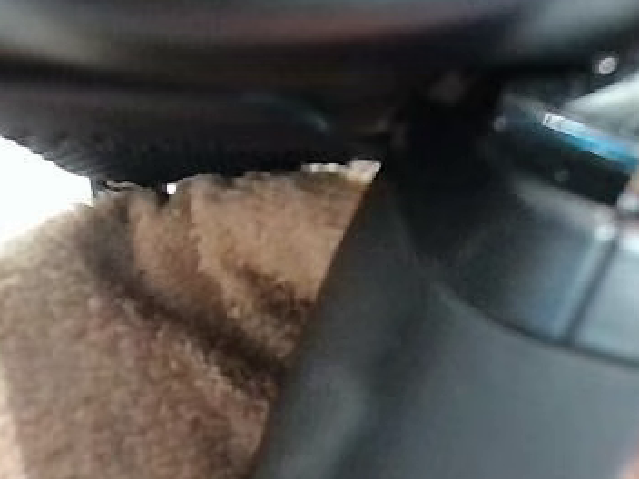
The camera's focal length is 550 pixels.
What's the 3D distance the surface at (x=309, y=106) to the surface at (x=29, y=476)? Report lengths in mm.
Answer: 61 mm.
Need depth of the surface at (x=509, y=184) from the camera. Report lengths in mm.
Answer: 53 mm.
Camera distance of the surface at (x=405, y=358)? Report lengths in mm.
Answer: 55 mm.
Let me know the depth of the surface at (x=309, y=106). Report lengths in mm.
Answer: 63 mm.
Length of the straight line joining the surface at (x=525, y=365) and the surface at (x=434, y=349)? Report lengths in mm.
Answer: 8 mm.
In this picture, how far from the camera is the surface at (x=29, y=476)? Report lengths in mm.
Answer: 68 mm.
